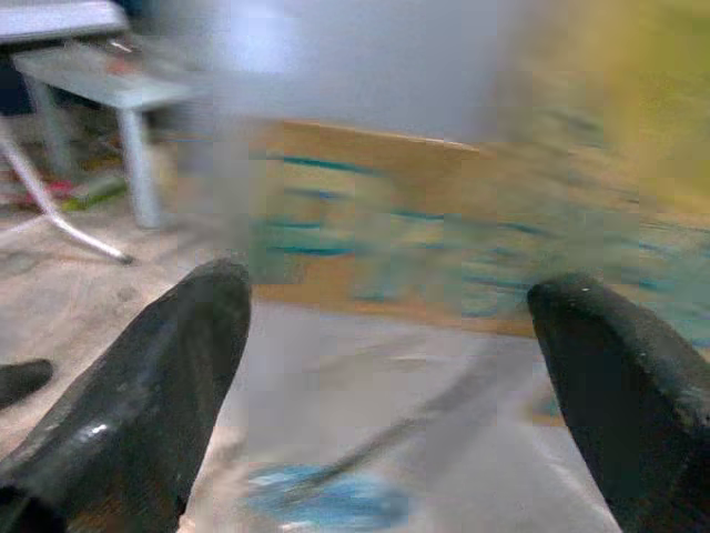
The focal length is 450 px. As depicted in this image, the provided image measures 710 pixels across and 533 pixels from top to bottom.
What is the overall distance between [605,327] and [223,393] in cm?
7.1

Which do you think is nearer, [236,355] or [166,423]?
[166,423]

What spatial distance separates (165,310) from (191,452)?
2.3 centimetres

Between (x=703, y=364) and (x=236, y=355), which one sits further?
(x=236, y=355)

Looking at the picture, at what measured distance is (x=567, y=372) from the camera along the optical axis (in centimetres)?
8.4

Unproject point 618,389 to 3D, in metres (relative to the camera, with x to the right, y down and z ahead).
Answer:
(0.042, 0.020, 0.071)

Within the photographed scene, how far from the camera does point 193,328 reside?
7.2 centimetres

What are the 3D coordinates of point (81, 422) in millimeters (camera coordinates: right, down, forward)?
(-33, 20, 55)

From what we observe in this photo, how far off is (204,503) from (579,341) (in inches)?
34.71

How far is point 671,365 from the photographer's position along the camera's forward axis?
6.3 centimetres

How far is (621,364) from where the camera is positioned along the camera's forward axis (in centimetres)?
7.0

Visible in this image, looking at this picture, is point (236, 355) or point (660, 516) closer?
point (660, 516)

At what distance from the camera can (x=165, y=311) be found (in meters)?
0.071

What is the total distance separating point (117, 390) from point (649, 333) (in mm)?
77

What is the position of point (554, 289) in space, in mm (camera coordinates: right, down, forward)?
(38, 6, 86)

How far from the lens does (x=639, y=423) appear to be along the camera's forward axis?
0.216 feet

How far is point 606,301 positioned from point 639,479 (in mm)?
27

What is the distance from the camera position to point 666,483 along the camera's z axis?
0.061 metres

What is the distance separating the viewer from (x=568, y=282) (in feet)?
0.280

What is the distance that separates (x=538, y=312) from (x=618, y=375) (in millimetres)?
21

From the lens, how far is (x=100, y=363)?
2.48 inches
